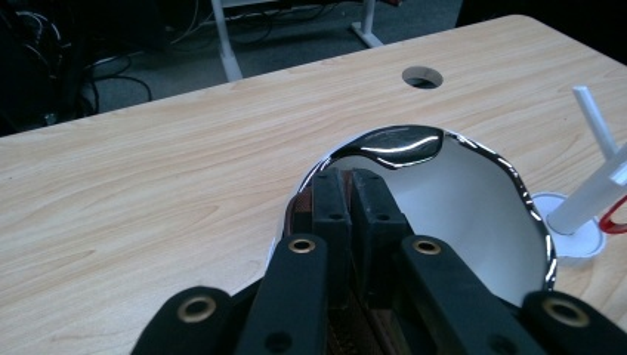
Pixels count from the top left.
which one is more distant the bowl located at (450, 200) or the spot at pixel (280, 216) The spot at pixel (280, 216) is further.
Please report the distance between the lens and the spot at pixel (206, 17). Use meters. Roughly 1.823 meters.
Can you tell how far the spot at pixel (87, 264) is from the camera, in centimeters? It's roughly 24.1 centimeters from the lens.
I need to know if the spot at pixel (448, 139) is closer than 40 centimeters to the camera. yep
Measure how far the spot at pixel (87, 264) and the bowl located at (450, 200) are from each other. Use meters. Best guess: 0.264 meters.
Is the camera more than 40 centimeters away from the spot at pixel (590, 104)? nope
